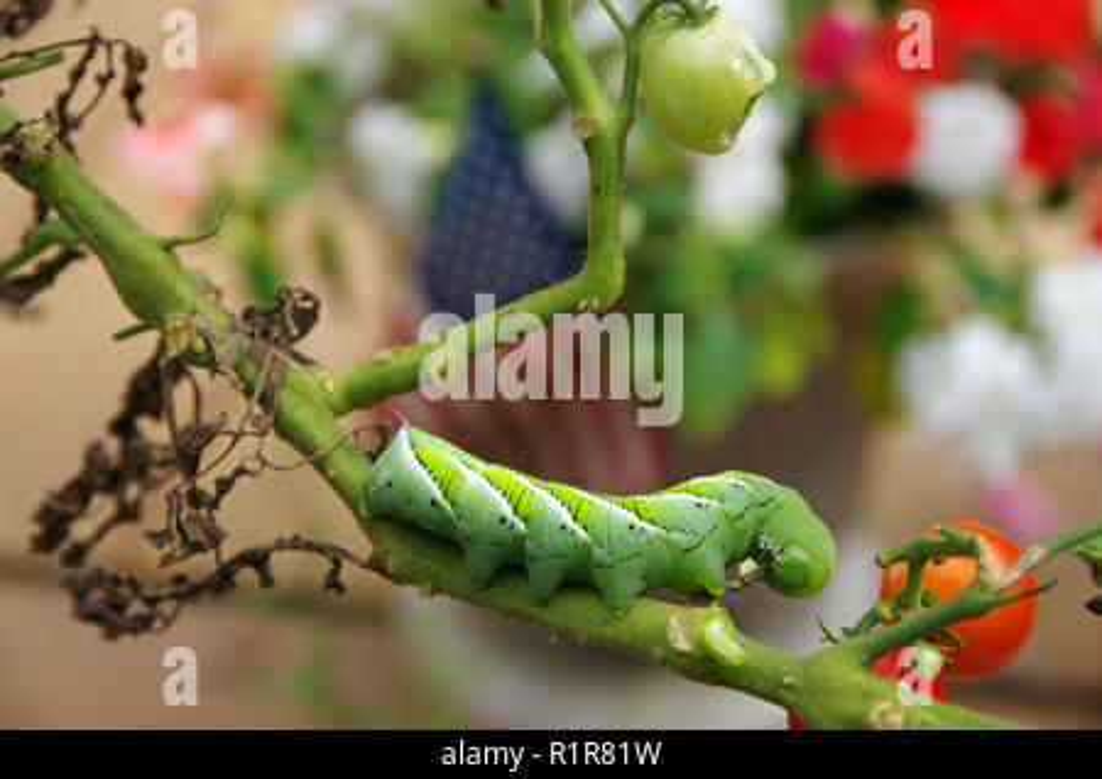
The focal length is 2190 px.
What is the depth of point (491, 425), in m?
0.800
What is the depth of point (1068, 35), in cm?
75.7
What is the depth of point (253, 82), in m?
0.894
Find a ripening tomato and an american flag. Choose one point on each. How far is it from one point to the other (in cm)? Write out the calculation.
Ripening tomato: pixel (895, 672), depth ≈ 30.8 cm
American flag: pixel (510, 268), depth ≈ 77.9 cm
Difference across the image ≈ 10.4 cm
Depth difference = 77.9 - 30.8 = 47.1 cm
Distance = sqrt(difference across the image^2 + depth difference^2) = sqrt(10.4^2 + 47.1^2) = 48.2 cm
